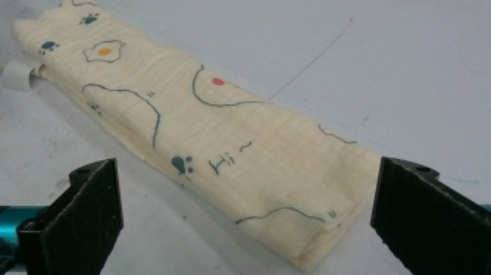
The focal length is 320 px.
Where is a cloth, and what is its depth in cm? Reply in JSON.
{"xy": [287, 177], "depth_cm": 14.8}
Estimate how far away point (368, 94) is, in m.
0.195
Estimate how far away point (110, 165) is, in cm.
9.9
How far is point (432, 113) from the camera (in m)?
0.180
